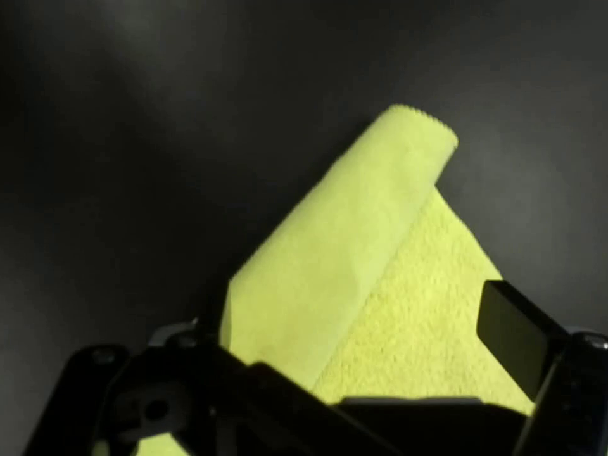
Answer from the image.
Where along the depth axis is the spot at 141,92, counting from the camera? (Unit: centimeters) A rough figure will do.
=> 22
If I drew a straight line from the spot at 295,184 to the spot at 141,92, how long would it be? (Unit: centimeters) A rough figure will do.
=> 9
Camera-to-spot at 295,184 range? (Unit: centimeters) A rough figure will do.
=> 24
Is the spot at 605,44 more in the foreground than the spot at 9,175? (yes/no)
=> no
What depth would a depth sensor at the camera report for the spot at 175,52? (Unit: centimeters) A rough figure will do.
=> 22
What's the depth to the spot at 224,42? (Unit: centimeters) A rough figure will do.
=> 23
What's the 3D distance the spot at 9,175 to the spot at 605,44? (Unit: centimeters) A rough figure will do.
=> 31
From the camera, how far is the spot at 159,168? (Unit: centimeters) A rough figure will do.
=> 23
